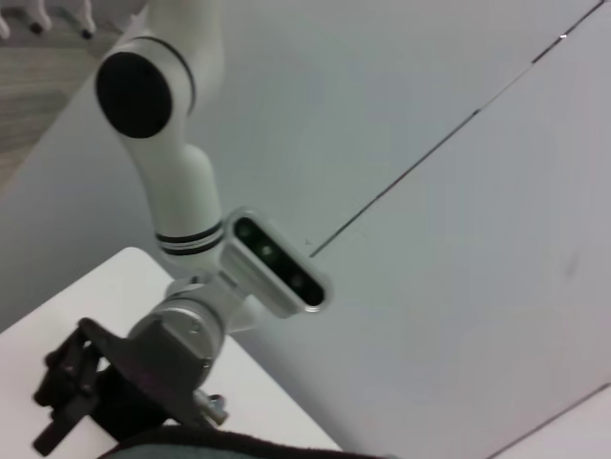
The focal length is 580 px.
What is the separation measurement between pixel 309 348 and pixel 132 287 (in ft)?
0.999

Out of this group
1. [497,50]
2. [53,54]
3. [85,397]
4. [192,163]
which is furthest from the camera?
[53,54]

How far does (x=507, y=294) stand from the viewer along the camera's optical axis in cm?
84.3

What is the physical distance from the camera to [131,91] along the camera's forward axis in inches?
17.23

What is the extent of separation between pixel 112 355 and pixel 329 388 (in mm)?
605

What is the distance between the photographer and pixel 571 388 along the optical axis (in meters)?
0.862

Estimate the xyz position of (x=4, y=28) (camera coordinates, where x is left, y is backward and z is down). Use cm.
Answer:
(152.0, -287.7, -100.1)

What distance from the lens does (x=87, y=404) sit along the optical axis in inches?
15.63

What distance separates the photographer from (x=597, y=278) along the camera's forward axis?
80.7 centimetres

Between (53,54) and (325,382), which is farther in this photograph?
(53,54)

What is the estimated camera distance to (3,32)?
287.6 cm

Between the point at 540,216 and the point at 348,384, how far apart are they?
40.2 centimetres

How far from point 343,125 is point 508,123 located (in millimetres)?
221

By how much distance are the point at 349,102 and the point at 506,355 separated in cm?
44.0

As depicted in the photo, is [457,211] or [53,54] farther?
[53,54]

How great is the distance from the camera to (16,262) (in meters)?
1.010

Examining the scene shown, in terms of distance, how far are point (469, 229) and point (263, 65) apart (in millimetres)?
373

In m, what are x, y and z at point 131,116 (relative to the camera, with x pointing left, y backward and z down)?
(0.138, -0.445, -0.088)

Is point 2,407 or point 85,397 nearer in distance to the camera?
point 85,397

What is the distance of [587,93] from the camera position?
0.739m

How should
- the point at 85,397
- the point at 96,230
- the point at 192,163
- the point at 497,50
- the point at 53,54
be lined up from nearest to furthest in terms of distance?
the point at 85,397 → the point at 192,163 → the point at 497,50 → the point at 96,230 → the point at 53,54

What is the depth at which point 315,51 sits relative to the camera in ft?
2.615

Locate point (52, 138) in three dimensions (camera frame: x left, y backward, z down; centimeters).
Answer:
(40.9, -92.0, -14.6)
